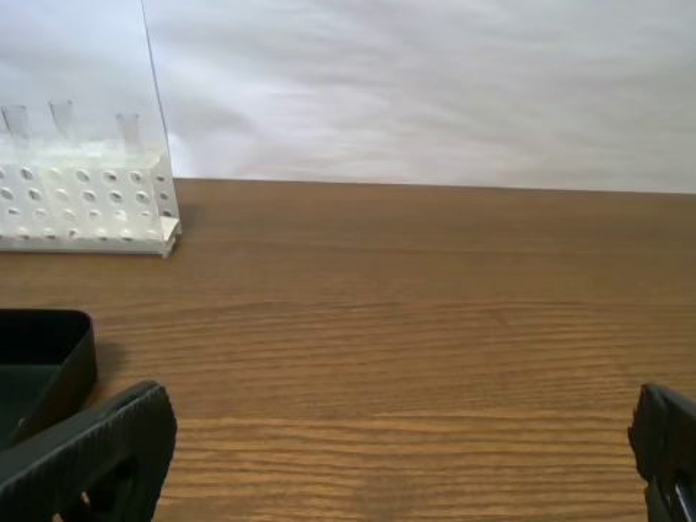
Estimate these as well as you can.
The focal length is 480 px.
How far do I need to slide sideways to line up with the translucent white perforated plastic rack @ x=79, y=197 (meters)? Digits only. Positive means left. 0.301
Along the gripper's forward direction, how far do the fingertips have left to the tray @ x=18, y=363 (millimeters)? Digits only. 141
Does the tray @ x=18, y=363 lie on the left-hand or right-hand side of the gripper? left
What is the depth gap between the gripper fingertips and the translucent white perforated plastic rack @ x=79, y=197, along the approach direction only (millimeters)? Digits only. 287
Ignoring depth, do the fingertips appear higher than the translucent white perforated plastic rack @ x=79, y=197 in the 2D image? no
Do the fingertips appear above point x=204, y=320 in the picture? no
